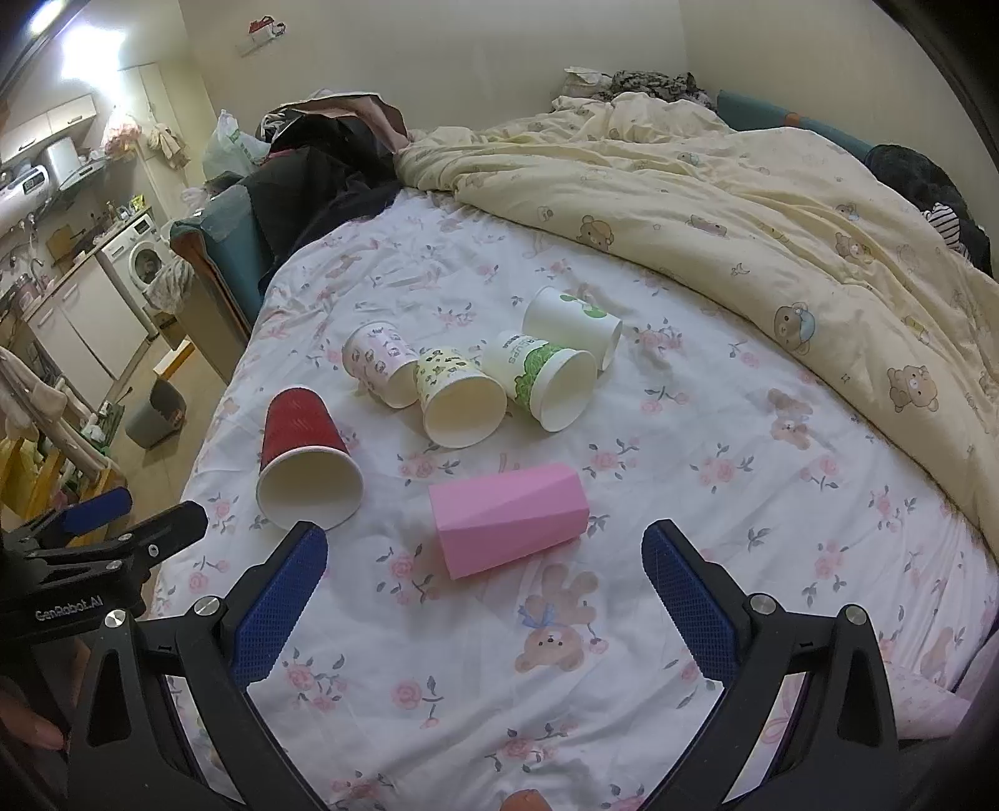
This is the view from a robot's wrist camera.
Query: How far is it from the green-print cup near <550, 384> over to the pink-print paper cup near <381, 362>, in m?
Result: roughly 0.153 metres
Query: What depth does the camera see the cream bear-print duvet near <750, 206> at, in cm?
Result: roughly 40.6 centimetres
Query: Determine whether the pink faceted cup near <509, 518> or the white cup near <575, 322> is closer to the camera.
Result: the pink faceted cup
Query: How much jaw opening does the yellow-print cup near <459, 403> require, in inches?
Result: roughly 2.5 inches
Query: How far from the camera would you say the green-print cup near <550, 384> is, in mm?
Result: roughly 281 millimetres
